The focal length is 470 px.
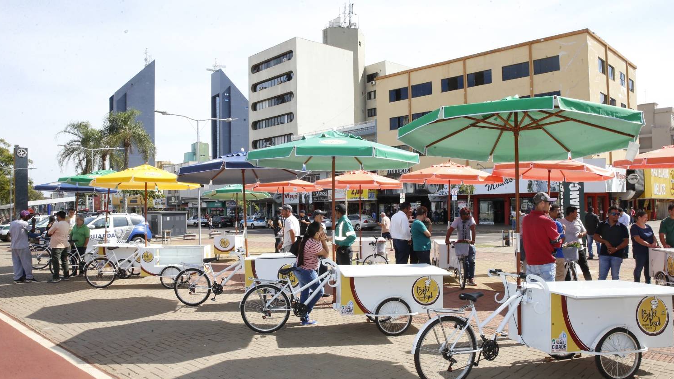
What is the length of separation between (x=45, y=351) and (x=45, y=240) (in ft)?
44.5

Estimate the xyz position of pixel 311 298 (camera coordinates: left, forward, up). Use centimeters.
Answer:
(37, 689, -159)

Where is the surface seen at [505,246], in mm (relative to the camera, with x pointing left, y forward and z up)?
(-7578, 21205, -2582)

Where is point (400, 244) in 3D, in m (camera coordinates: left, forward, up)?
(-1.24, 9.26, -1.08)

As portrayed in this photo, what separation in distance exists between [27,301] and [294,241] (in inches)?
220

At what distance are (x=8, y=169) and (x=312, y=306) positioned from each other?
5612 cm

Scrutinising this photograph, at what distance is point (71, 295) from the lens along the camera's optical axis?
10103mm

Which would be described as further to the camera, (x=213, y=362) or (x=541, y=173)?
(x=541, y=173)

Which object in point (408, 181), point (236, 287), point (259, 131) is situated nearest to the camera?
point (236, 287)

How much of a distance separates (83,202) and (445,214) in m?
45.6

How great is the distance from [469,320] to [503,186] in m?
33.7

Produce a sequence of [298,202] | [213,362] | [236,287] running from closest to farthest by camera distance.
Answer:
1. [213,362]
2. [236,287]
3. [298,202]

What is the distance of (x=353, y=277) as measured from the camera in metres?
6.18

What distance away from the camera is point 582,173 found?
472 inches

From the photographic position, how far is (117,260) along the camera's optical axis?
11246mm

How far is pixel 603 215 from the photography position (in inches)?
1339

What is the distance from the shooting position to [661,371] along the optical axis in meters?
5.06

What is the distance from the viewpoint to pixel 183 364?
18.3 ft

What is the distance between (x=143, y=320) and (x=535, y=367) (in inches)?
233

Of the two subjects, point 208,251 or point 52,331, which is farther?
point 208,251

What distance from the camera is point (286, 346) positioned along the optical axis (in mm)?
6194

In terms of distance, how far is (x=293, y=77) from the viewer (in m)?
59.2

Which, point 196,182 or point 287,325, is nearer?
point 287,325
